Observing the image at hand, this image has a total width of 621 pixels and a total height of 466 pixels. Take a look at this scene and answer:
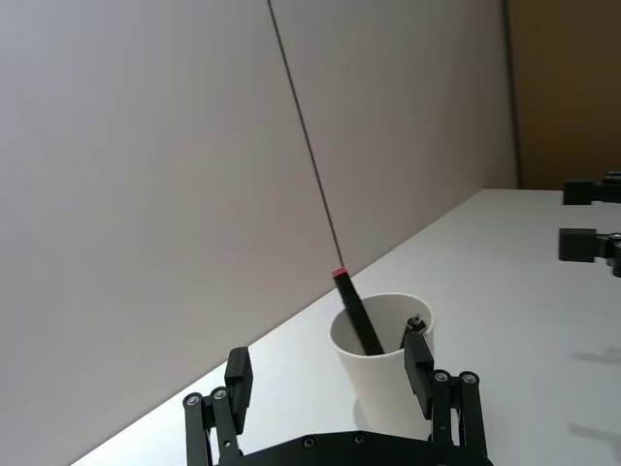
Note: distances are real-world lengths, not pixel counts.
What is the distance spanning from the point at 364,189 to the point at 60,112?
1.429ft

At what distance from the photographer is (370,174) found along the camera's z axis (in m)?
0.65

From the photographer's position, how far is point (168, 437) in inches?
16.20

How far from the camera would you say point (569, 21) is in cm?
69.7

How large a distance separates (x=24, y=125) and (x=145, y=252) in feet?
0.56

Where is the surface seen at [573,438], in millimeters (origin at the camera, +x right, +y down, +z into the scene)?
(208, 167, 300)

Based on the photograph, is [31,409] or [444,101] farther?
[444,101]

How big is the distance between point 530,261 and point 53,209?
606mm

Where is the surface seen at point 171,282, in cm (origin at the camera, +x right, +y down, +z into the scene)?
(-17.1, 6.6, 46.4)

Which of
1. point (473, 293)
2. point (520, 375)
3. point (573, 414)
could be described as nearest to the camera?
point (573, 414)

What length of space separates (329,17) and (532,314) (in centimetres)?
48.0

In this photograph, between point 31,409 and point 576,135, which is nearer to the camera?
point 31,409

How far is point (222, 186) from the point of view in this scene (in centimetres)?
49.1

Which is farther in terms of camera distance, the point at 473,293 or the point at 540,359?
the point at 473,293

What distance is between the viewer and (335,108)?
58.5cm

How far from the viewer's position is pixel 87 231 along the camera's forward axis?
0.40 m

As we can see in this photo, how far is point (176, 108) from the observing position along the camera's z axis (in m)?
0.44

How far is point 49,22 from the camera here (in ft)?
1.18

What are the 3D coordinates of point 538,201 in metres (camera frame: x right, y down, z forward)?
(0.442, -0.052, 0.742)

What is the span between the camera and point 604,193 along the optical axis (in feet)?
0.90

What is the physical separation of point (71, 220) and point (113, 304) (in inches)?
4.01

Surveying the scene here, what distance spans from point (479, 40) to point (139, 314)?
788mm

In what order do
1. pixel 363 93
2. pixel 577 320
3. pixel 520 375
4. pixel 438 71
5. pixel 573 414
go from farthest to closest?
pixel 438 71
pixel 363 93
pixel 577 320
pixel 520 375
pixel 573 414
